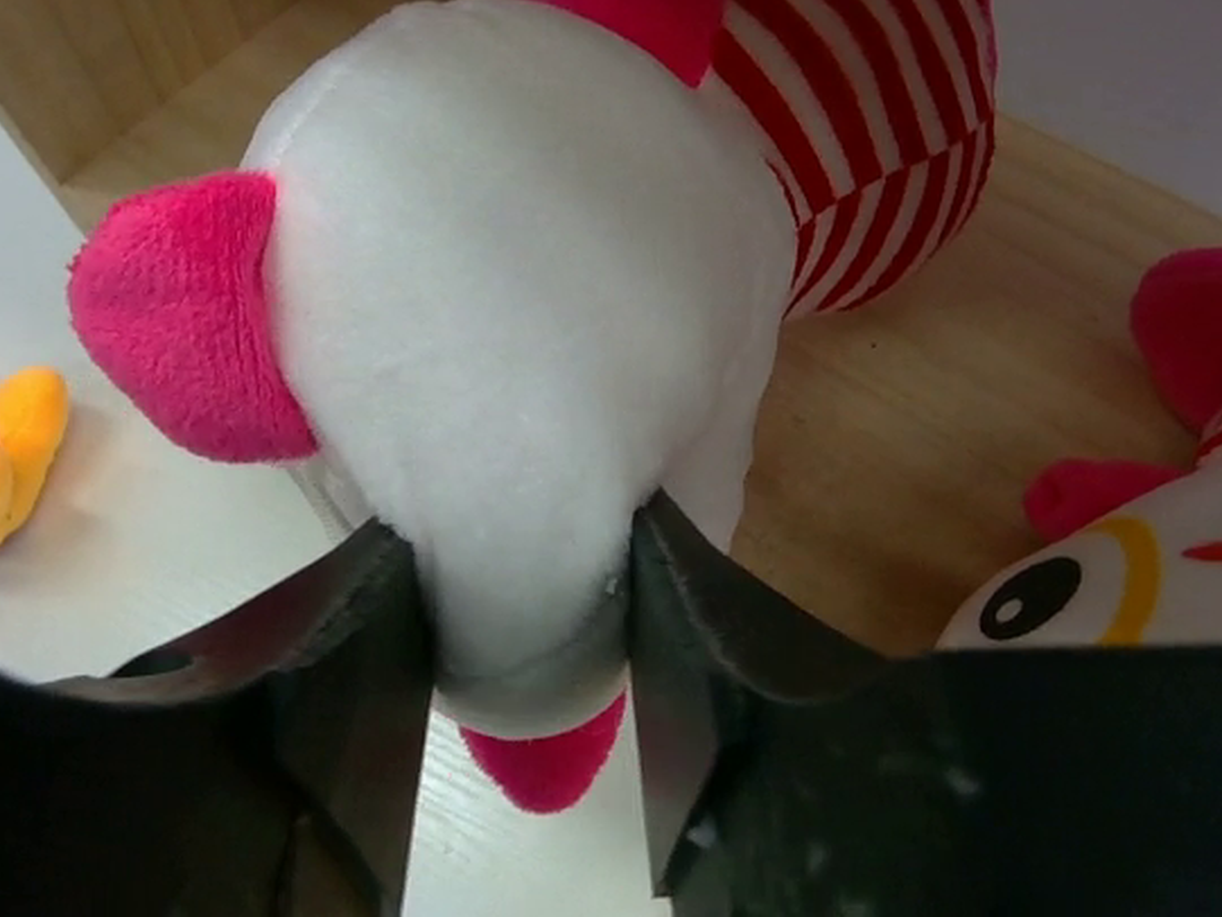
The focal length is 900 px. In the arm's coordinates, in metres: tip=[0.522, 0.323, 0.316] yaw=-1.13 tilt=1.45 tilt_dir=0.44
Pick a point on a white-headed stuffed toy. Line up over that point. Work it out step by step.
White-headed stuffed toy: pixel (498, 267)
Where the gripper would land: (533, 496)
Offset right in the image ≈ -0.004 m
Offset up in the image ≈ 0.011 m
Image right, in the arm's axes = (cos(yaw), sin(yaw)) = (cos(-1.13), sin(-1.13)) = (0.427, -0.904)
Image up, in the arm's axes = (-sin(yaw), cos(yaw)) = (0.904, 0.427)
Move = offset right * image right + offset up * image up = -0.004 * (0.427, -0.904) + 0.011 * (0.904, 0.427) = (0.008, 0.008) m
Goal = tip + move = (0.522, 0.323) + (0.008, 0.008) = (0.530, 0.331) m
Distance to move = sqrt(0.008^2 + 0.008^2) = 0.011 m
Lined up already (within 0.02 m)? 0.011 < 0.02, so yes
